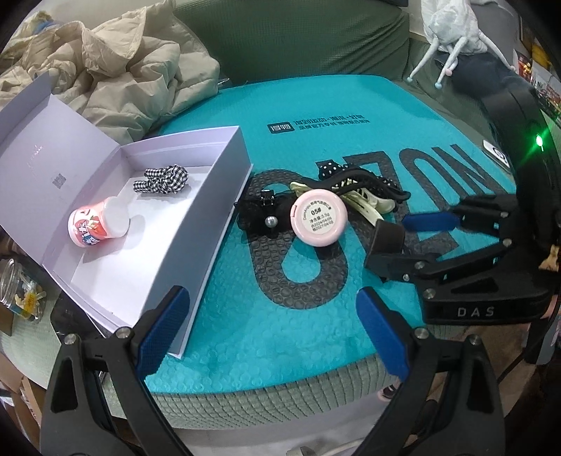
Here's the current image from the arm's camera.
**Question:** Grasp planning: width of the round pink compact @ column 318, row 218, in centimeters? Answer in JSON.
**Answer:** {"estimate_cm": 4.9}

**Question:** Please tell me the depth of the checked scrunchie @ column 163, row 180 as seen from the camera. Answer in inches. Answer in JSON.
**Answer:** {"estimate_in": 9.1}

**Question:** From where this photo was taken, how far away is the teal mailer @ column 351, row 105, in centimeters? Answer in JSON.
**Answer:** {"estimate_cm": 37.9}

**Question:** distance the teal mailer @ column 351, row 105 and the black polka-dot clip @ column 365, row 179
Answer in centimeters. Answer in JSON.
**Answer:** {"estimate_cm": 29.0}

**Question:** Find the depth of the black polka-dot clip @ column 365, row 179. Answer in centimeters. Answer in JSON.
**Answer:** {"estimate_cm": 18.9}

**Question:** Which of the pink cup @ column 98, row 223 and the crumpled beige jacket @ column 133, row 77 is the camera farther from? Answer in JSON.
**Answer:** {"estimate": "crumpled beige jacket"}

